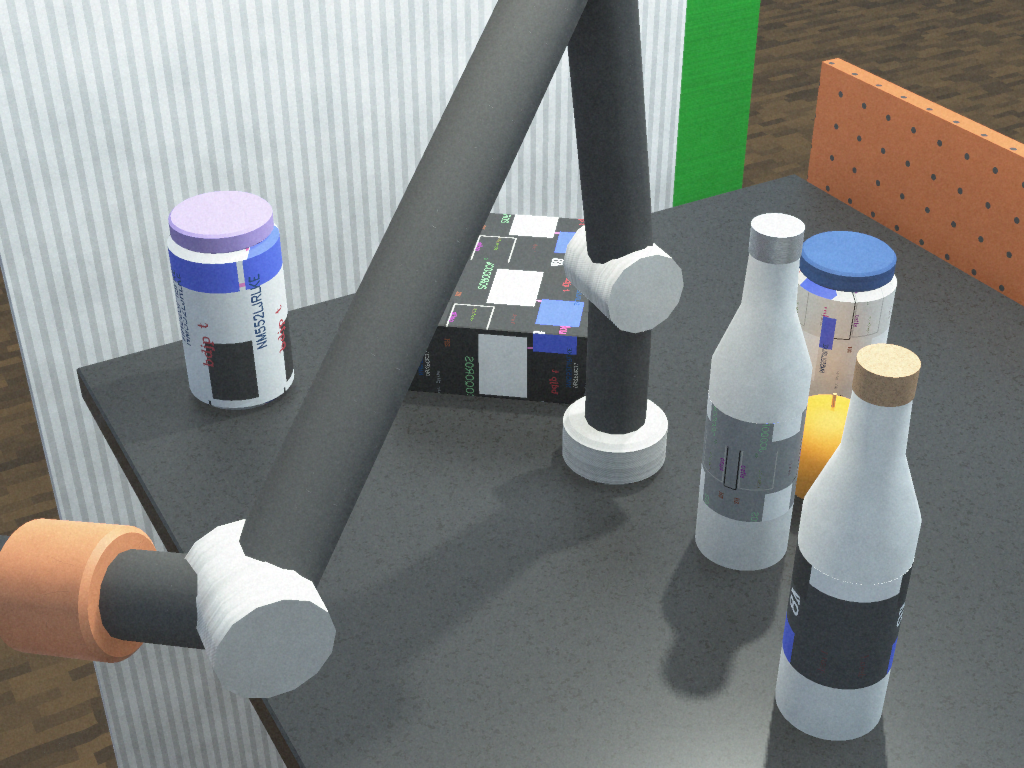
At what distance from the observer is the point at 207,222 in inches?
38.06

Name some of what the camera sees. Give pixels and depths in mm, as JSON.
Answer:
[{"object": "bottle", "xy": [756, 408], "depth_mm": 814}]

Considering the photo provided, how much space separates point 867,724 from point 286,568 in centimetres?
34.8

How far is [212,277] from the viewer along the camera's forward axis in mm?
964

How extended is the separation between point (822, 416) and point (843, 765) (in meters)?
0.244

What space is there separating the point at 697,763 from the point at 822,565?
0.444 feet

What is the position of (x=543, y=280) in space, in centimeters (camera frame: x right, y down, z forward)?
(2.4, -8.0, 107.2)

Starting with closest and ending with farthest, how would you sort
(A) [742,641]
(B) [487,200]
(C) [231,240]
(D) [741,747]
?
1. (B) [487,200]
2. (D) [741,747]
3. (A) [742,641]
4. (C) [231,240]

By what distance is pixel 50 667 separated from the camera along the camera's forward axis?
1.984 meters

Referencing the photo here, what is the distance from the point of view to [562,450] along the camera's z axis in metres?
0.980

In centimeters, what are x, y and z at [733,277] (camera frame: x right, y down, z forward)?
(19.3, -9.3, 120.1)

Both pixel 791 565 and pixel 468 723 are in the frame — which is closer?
pixel 468 723

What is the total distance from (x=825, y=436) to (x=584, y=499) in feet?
0.548

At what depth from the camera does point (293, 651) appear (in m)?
0.615

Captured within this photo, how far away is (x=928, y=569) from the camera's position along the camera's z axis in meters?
0.883

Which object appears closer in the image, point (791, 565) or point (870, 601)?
point (870, 601)

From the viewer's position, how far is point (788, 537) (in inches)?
35.20

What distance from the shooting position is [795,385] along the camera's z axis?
2.657 feet
